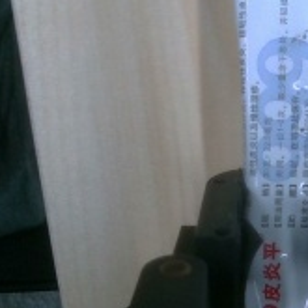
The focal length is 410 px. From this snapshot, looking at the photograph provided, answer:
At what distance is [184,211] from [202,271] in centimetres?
6.3

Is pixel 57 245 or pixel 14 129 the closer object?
pixel 57 245

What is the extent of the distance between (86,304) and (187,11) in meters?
0.10

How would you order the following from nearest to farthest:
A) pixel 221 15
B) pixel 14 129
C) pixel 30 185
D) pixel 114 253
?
pixel 221 15, pixel 114 253, pixel 14 129, pixel 30 185

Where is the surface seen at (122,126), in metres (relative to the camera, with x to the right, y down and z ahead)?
(-0.009, -0.008, 0.128)

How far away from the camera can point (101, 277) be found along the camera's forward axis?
140mm

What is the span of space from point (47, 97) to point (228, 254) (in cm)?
8.0

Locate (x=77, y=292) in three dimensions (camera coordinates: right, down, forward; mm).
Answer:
(-25, 46, 142)

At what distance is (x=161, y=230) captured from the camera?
0.437 ft

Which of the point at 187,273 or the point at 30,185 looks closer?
the point at 187,273

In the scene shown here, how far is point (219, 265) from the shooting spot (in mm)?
72

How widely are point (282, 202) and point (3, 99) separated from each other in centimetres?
17.3

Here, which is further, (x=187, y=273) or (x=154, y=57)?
(x=154, y=57)

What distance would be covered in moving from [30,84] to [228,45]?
5.8cm

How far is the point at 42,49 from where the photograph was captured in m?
0.13

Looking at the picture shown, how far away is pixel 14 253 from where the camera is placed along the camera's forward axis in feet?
1.03

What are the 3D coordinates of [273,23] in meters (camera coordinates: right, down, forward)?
(0.021, -0.023, 0.069)

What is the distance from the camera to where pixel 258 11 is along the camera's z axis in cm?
7.0

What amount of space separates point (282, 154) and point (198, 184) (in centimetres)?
5.6

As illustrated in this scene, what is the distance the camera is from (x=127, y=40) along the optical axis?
12.2 cm

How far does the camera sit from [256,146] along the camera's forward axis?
7.6 centimetres

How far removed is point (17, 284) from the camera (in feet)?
1.08

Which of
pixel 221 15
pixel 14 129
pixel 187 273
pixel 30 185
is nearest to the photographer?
pixel 187 273
